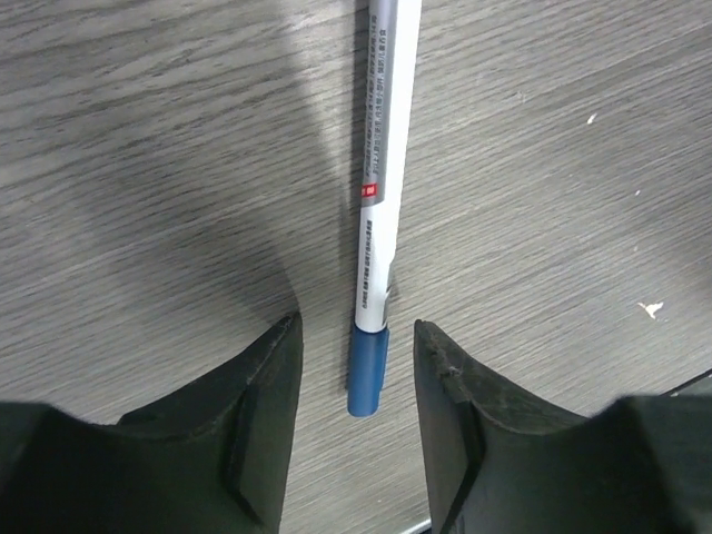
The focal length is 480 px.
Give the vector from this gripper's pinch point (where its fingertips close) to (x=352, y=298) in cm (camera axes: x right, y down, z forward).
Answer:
(-0.1, -0.9, 0.4)

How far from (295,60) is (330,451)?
15.6 centimetres

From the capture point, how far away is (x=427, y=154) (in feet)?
0.430

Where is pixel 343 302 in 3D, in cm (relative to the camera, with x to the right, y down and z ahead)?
(-0.4, 1.1, 15.3)

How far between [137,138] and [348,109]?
4.8cm

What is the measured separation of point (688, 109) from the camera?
15.6 centimetres

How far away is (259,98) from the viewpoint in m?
0.107

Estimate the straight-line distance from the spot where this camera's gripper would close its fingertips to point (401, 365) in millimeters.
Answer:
42

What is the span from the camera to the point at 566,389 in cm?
24.5

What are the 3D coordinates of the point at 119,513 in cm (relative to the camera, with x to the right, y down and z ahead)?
(-2.2, 2.3, 4.4)

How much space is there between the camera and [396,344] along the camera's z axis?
0.175m

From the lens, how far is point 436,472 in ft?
0.314

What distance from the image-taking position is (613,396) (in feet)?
0.894

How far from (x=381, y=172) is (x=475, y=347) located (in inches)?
3.98

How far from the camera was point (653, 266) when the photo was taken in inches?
8.06

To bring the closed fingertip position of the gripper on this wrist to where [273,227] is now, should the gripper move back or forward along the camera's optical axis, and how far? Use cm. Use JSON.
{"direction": "back", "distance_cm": 2.2}

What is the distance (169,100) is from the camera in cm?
10.1

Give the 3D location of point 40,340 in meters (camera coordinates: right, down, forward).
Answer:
(-0.081, 0.019, 0.123)

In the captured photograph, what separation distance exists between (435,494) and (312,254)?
0.229 feet

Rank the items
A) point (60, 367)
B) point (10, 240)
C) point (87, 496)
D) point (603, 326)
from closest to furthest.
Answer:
1. point (87, 496)
2. point (10, 240)
3. point (60, 367)
4. point (603, 326)

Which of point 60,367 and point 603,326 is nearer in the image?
point 60,367

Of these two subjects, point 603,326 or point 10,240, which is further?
point 603,326

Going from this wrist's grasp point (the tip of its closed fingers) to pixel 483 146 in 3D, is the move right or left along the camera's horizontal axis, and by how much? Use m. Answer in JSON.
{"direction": "right", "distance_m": 0.036}

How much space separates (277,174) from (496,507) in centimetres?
8.8

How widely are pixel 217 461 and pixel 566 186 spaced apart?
0.458 feet

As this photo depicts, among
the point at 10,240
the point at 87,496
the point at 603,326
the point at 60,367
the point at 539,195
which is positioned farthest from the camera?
the point at 603,326
